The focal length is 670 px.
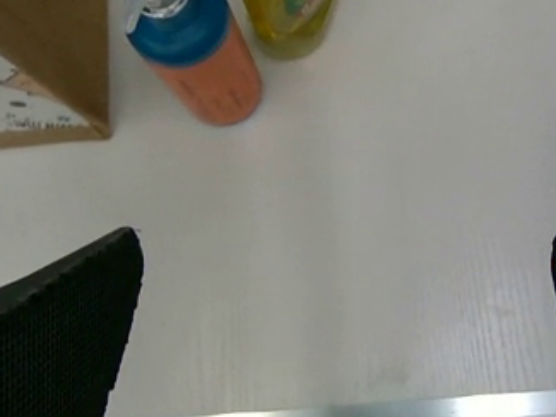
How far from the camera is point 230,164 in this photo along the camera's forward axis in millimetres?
476

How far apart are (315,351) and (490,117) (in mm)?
201

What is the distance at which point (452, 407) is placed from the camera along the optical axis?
1.430 ft

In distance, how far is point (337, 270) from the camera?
0.46 metres

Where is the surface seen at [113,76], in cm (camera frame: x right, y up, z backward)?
(-11.8, 9.7, -49.5)

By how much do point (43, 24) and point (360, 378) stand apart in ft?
1.00

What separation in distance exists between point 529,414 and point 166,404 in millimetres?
235

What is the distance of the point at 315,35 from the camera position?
45.6 cm

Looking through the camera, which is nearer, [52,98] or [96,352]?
[96,352]

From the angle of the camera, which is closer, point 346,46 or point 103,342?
point 103,342

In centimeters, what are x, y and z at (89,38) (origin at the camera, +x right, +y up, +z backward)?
(-13.2, 12.1, -48.2)

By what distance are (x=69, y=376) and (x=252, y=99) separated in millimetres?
352

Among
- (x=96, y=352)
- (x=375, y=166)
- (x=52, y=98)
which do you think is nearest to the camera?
(x=96, y=352)

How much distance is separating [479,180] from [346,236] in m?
0.10

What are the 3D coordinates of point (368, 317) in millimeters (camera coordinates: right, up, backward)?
(61, -72, -451)

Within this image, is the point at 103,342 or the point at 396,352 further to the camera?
the point at 396,352

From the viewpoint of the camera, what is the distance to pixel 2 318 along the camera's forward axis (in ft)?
0.33

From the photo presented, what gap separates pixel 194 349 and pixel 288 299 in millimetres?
69

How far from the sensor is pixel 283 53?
1.533 feet

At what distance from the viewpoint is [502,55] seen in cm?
46.3

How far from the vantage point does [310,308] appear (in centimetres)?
45.7

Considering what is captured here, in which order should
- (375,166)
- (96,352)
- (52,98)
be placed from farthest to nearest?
(375,166) → (52,98) → (96,352)

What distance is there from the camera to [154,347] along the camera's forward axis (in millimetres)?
465
